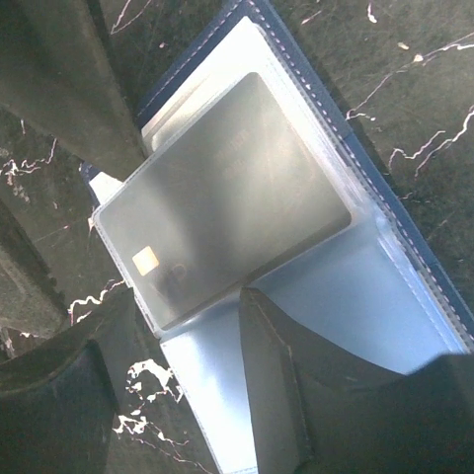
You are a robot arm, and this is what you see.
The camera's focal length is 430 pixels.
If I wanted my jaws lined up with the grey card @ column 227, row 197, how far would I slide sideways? right: 0.020 m
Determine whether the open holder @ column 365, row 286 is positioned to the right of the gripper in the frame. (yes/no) yes
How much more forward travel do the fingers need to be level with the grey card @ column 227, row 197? 0.019 m
